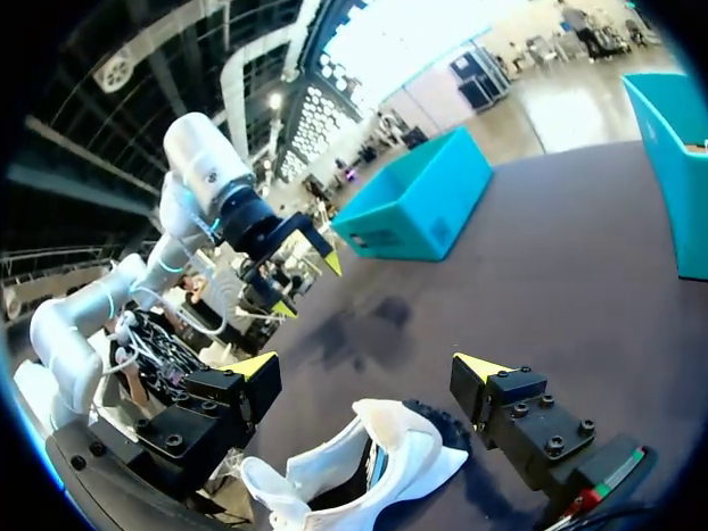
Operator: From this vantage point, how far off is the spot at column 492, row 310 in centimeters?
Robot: roughly 26.9 centimetres
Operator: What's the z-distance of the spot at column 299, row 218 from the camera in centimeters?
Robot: roughly 32.1 centimetres
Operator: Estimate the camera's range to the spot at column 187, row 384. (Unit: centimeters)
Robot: roughly 6.6 centimetres
